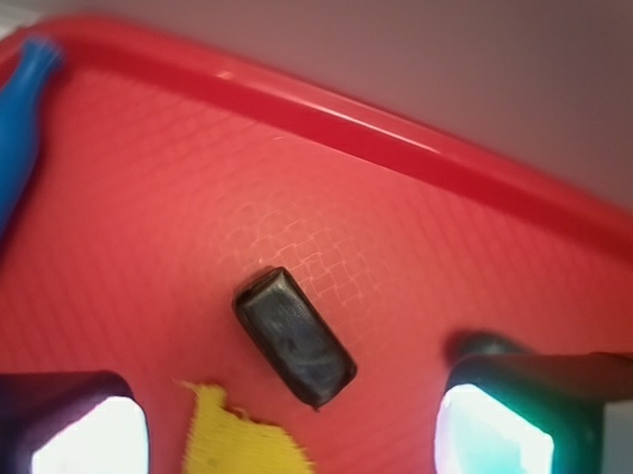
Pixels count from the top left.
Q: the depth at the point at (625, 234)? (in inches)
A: around 8.3 in
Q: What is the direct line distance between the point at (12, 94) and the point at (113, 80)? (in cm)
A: around 4.5 cm
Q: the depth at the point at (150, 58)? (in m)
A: around 0.173 m
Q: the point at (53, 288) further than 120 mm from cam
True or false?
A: true
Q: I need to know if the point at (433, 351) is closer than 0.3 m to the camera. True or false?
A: true
